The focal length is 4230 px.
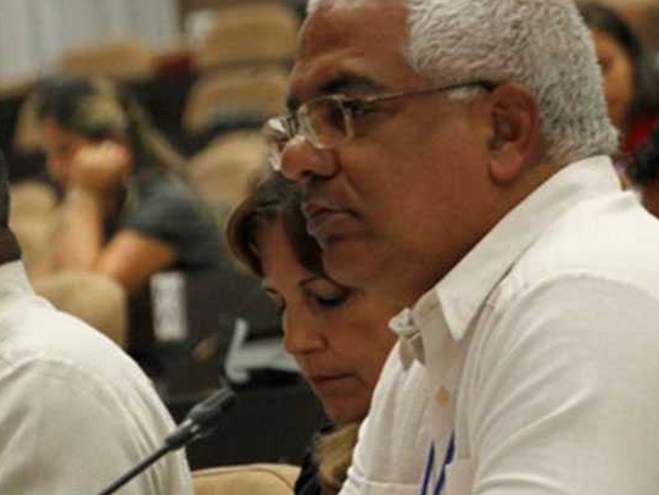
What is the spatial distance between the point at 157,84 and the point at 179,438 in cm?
2111

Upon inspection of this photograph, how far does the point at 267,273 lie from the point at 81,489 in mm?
761

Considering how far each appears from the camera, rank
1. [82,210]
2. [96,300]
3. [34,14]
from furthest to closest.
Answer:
1. [34,14]
2. [82,210]
3. [96,300]

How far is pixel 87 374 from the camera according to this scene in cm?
523

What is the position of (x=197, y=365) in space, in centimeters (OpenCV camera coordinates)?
(-34, 30, 1091)

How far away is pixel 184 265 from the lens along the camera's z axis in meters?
13.6

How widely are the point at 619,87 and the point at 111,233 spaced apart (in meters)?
4.98

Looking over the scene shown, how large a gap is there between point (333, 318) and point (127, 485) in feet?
1.47

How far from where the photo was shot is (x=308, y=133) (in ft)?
12.9

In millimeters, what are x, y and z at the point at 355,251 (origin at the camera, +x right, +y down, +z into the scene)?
(24, 4, 3902)

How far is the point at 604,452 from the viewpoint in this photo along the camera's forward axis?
3.36 metres

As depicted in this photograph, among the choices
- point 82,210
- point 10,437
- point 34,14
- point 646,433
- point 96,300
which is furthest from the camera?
point 34,14

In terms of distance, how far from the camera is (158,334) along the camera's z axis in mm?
11865

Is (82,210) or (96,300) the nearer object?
(96,300)

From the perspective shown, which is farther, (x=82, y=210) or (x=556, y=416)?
(x=82, y=210)

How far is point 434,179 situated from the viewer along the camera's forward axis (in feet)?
12.7

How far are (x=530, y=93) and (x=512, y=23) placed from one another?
2.6 inches

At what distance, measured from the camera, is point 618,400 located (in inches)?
133

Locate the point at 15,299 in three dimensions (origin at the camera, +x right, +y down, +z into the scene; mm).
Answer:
(-418, 69, 5616)

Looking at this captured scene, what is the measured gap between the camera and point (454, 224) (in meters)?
3.85

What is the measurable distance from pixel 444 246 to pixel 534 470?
1.68 feet

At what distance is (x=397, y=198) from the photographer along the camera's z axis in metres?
3.85
